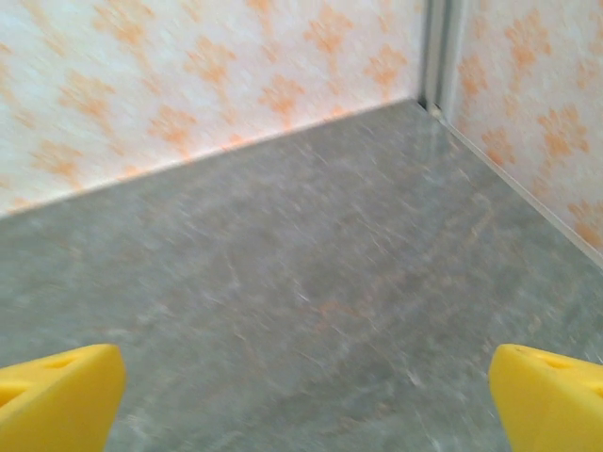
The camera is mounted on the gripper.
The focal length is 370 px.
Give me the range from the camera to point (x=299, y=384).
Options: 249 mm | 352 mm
249 mm
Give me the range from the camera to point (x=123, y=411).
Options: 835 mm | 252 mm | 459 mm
252 mm
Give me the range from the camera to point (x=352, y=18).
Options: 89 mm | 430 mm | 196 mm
430 mm
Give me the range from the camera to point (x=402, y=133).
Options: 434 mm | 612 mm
434 mm
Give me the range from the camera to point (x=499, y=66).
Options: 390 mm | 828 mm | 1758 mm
390 mm
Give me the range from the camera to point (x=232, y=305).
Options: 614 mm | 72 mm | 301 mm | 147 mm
301 mm
